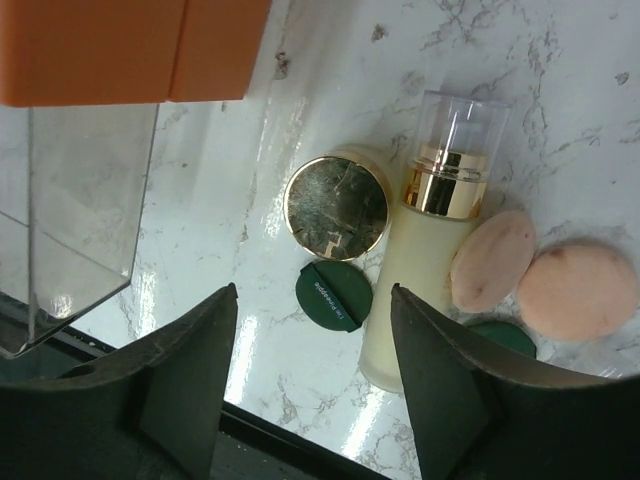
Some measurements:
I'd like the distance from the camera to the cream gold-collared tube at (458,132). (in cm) 18.7 cm
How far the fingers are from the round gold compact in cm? 6.4 cm
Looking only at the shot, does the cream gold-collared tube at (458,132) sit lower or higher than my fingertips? Higher
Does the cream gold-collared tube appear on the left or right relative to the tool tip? Right
